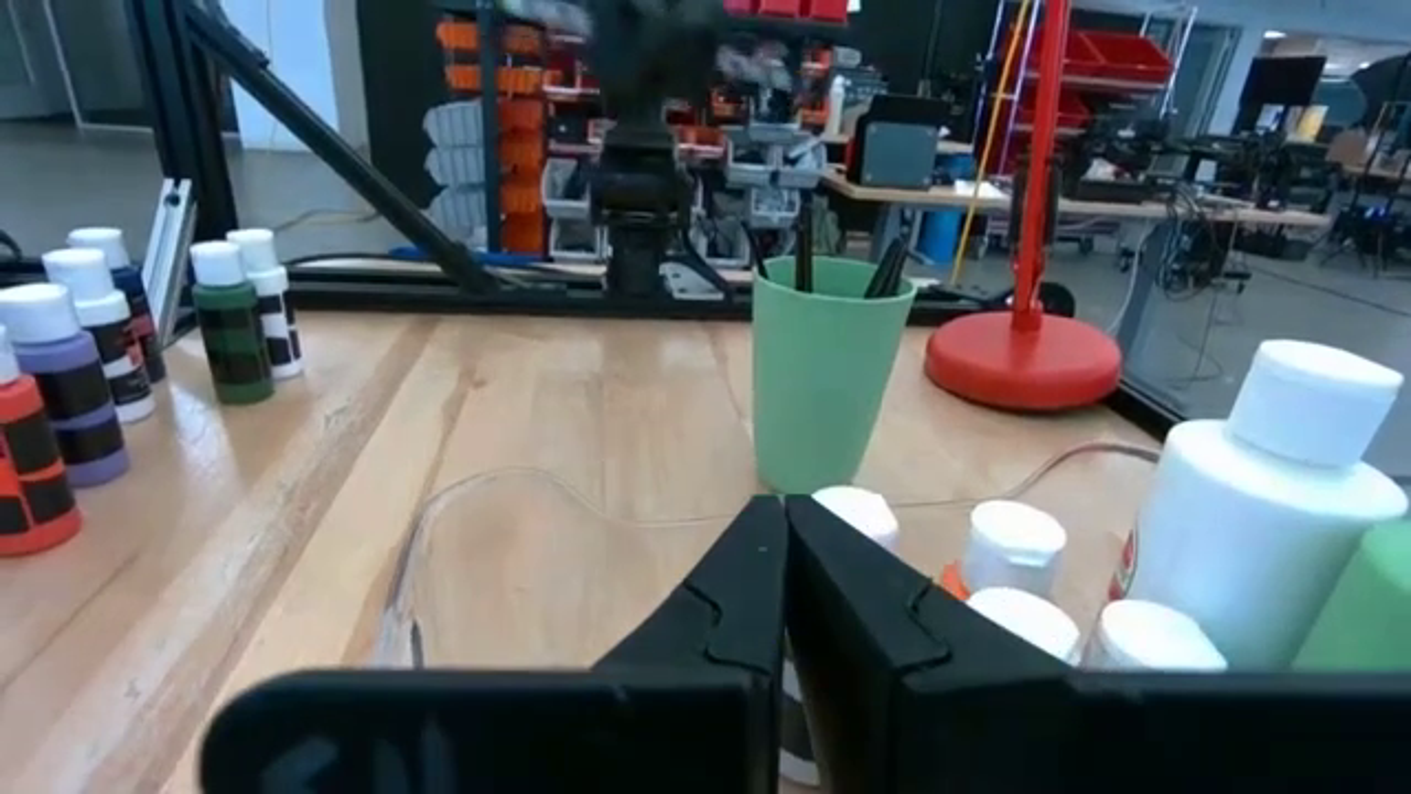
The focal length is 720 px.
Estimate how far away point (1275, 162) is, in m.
2.658
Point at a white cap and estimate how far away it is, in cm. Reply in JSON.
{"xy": [1315, 398], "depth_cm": 16.1}
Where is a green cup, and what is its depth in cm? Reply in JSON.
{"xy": [825, 331], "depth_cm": 34.8}
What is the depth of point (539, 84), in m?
2.229
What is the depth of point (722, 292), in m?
0.675
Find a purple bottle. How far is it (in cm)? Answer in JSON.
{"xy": [56, 351], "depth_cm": 33.4}
